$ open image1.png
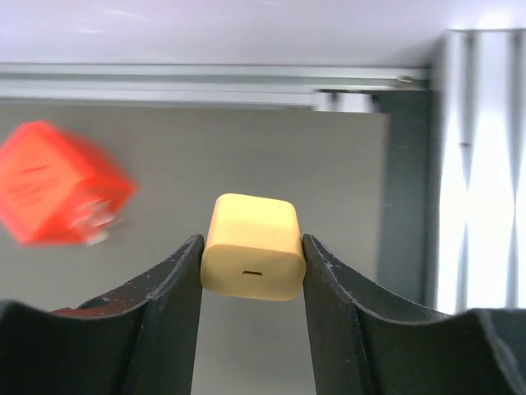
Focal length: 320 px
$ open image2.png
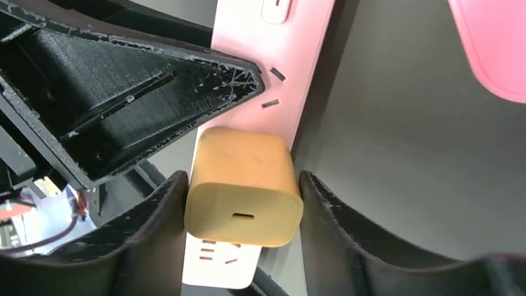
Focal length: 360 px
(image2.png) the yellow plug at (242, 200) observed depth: 12.6 cm.
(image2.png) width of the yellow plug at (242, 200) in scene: 3.9 cm.
